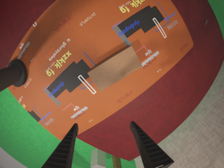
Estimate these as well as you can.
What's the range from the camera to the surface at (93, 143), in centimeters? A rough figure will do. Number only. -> 34
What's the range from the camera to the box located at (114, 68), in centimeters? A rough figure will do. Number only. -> 22
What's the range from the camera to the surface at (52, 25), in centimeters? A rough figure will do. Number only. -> 20
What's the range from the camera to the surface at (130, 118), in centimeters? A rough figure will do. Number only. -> 32
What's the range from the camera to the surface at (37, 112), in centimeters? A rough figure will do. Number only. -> 27
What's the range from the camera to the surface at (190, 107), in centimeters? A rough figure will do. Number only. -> 35
